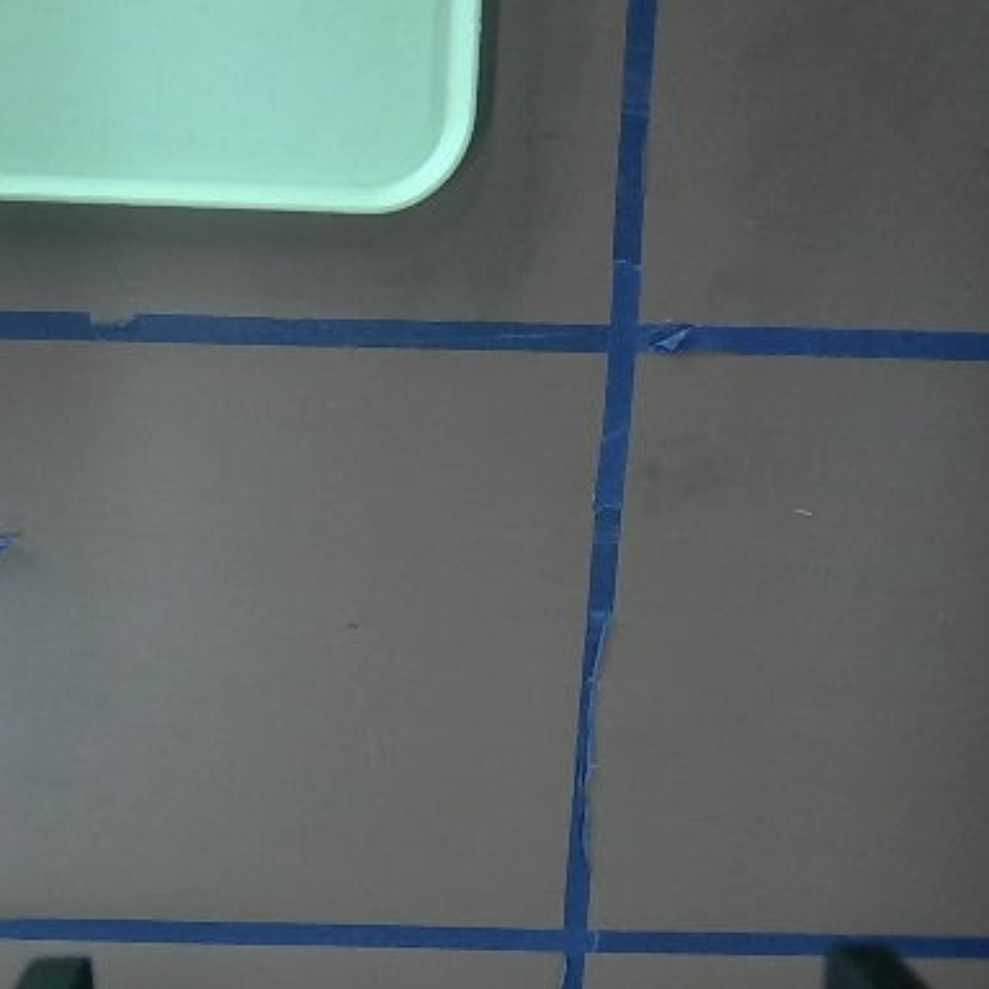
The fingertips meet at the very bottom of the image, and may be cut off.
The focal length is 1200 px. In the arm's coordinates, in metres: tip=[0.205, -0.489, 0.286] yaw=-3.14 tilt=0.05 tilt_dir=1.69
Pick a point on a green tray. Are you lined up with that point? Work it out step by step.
Green tray: pixel (114, 65)
Where the gripper would land: (396, 580)
Gap right in the picture ≈ -0.093 m
Gap up in the picture ≈ 0.182 m
Picture right, in the arm's axes = (cos(yaw), sin(yaw)) = (cos(-3.14), sin(-3.14)) = (-1.000, -0.002)
Picture up, in the arm's axes = (-sin(yaw), cos(yaw)) = (0.002, -1.000)
Move = gap right × picture right + gap up × picture up = -0.093 × (-1.000, -0.002) + 0.182 × (0.002, -1.000) = (0.093, -0.182) m
Goal = tip + move = (0.205, -0.489) + (0.093, -0.182) = (0.298, -0.671) m
Length of the move = √(0.093² + (-0.182)²) = 0.204 m
Lined up (within 0.02 m)? 0.204 ≥ 0.02, so no
